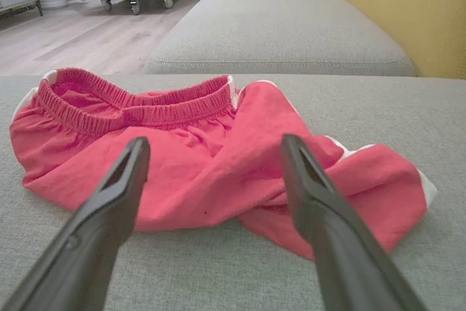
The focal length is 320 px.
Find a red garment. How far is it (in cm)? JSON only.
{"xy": [213, 127], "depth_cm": 26.8}
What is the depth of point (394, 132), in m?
0.301
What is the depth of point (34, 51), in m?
1.926
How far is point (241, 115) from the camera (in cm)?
22.6
